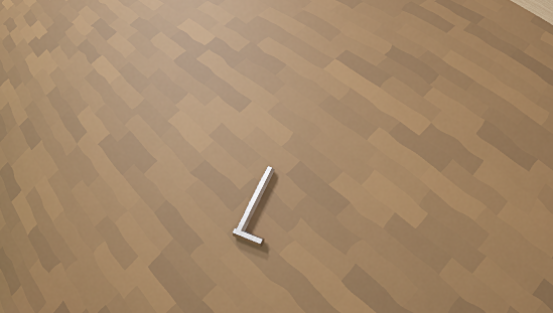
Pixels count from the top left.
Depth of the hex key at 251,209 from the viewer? About 20.7 cm
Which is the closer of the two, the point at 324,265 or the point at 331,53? The point at 324,265
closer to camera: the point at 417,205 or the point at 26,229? The point at 417,205
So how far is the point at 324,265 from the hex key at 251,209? About 4.6 cm
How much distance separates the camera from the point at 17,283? About 22.1 cm
